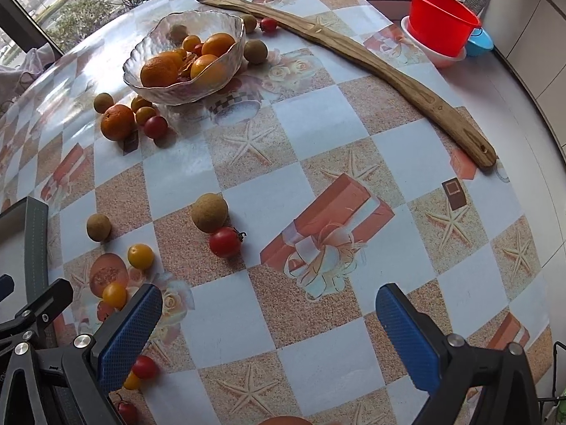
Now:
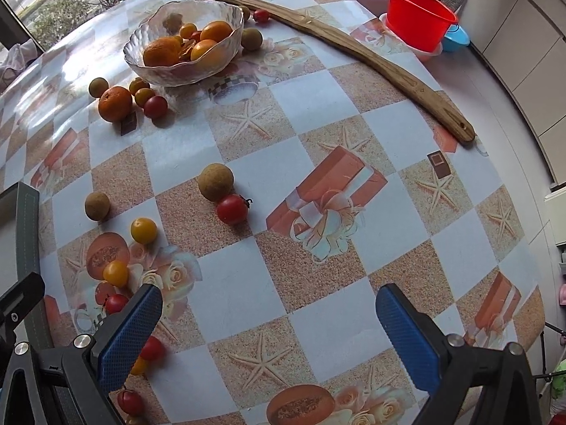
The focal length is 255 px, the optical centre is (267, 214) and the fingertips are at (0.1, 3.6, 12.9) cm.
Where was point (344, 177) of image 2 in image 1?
[346, 209]
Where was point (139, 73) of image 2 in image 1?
[138, 92]
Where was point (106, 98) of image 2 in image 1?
[107, 117]
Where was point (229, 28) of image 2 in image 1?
[231, 41]
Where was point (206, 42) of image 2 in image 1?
[206, 57]
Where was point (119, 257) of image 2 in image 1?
[119, 278]
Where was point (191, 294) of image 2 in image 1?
[184, 321]
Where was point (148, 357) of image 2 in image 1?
[142, 375]
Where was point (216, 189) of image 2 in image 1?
[208, 222]
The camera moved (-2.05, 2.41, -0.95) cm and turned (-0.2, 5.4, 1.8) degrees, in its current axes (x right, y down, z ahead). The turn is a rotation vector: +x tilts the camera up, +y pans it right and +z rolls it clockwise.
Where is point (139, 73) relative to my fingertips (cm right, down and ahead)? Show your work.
Same point in image 1: (138, 92)
Lens distortion: large, but it has little effect on this depth
Without the rotation = (138, 92) rotated by (0.2, -5.4, -1.8) degrees = (102, 89)
Parallax in x = 102 - 139 = -37 px
Pixels from centre = 102 - 267 = -165 px
Depth = (focal length × move right - pixels from centre × move ahead) / parallax = (255 × (-2.05) - (-165) × (-0.95)) / (-37) = (-522.75 - 156.75) / (-37) = -679.5 / (-37) = 18.4 cm
Right of the camera ≈ -11.6 cm
Down from the camera ≈ -12.7 cm
From the fingertips = (right, down, depth) - fingertips = (-11.6, -12.7, 18.4) - (0.1, 3.6, 12.9) = (-11.7, -16.3, 5.5) cm
Is that point where the fingertips would close? no
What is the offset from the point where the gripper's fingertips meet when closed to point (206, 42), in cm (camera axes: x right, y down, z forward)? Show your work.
Same point in image 1: (206, 57)
Lens distortion: large, but it has little effect on this depth
Without the rotation = (206, 57) rotated by (0.2, -5.4, -1.8) degrees = (175, 54)
Parallax in x = 175 - 206 = -31 px
Pixels from centre = 175 - 267 = -92 px
Depth = (focal length × move right - pixels from centre × move ahead) / parallax = (255 × (-2.05) - (-92) × (-0.95)) / (-31) = (-522.75 - 87.4) / (-31) = -610.15 / (-31) = 19.7 cm
Right of the camera ≈ -5.8 cm
Down from the camera ≈ -16.3 cm
From the fingertips = (right, down, depth) - fingertips = (-5.8, -16.3, 19.7) - (0.1, 3.6, 12.9) = (-5.9, -19.9, 6.8) cm
Is that point where the fingertips would close? no
